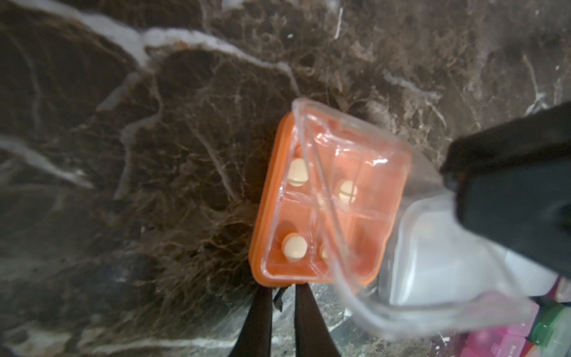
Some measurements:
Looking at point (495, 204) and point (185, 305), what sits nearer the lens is point (495, 204).
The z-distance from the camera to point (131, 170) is 0.072 m.
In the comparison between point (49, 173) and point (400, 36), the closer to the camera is point (49, 173).
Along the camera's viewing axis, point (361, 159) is 0.093 m out.
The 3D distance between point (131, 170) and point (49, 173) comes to 0.022 m.
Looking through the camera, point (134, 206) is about 0.074 m away.
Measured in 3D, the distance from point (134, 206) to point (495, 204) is 0.109 m.
